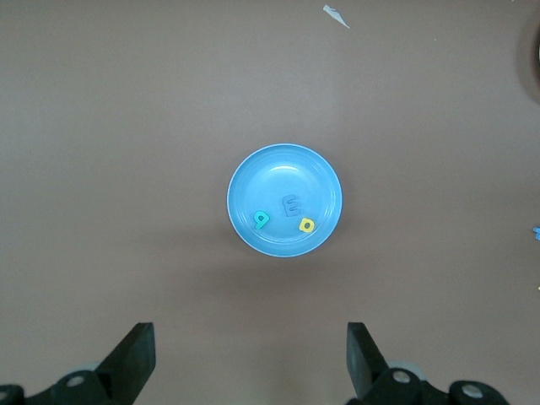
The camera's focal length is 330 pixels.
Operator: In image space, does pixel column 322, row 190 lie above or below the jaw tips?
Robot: In the camera image, pixel column 322, row 190 is above the jaw tips.
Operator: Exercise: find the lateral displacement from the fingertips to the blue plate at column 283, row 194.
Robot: Estimate: 2.9 cm to the right.
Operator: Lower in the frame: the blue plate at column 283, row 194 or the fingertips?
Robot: In the frame, the fingertips appear lower than the blue plate at column 283, row 194.
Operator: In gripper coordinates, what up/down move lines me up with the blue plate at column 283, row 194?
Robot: It's 4.6 cm up in the gripper's frame.
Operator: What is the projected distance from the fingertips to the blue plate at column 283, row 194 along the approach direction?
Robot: Approximately 42.0 cm.
